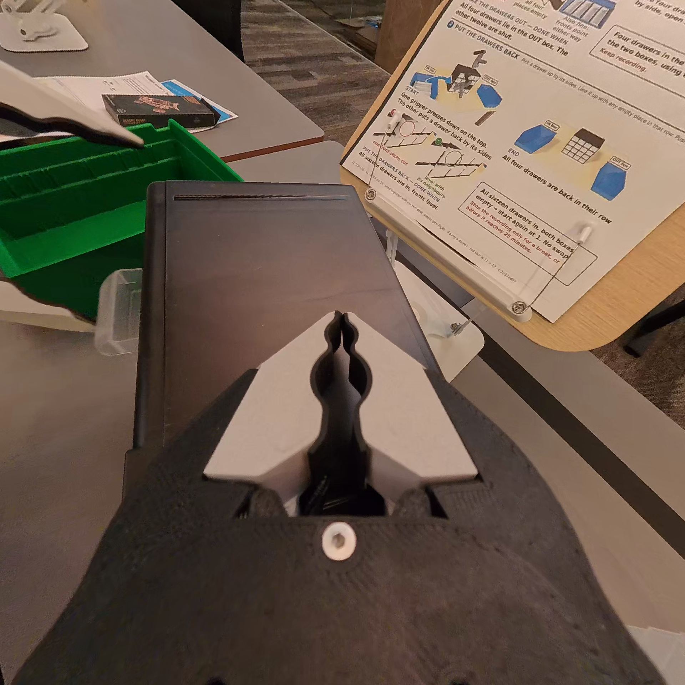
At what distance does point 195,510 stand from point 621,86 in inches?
16.07

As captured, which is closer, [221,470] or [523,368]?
[221,470]

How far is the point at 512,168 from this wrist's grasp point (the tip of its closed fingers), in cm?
25.5

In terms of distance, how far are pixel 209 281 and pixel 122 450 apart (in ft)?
0.84

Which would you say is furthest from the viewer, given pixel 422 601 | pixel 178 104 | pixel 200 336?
pixel 178 104

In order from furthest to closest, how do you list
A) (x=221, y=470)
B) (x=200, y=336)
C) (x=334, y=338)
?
(x=200, y=336) → (x=334, y=338) → (x=221, y=470)

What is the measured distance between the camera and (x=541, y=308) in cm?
26.9

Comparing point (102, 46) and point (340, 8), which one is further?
point (340, 8)

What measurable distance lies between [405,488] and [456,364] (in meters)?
0.40

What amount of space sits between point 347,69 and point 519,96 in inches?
131.22

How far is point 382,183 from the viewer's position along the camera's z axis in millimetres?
320

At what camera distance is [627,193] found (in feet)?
0.80

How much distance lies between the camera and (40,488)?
27.9 centimetres

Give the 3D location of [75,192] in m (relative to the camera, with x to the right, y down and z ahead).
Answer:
(-0.393, -0.220, 0.423)

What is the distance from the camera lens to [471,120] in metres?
0.29

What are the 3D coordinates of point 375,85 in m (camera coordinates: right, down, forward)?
(0.295, -2.322, 2.599)

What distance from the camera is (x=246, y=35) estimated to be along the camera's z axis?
2.68 meters

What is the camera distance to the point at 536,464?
1.232ft

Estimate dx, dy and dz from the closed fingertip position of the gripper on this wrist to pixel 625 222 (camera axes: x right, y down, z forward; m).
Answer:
(0.242, -0.088, 0.094)

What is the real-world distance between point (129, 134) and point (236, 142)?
550 millimetres

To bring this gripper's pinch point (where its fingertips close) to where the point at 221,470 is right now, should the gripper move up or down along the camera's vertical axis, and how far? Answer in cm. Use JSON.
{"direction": "down", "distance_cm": 4.4}

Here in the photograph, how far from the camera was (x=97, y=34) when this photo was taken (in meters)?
0.77

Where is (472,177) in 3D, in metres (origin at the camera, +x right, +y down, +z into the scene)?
(0.130, -0.166, 0.289)

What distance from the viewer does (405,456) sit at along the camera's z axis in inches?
2.67

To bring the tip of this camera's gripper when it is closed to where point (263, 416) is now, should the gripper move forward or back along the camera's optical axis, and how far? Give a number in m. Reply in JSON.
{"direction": "back", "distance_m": 0.075}

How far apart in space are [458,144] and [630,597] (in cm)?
52.1

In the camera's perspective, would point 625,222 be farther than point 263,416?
Yes
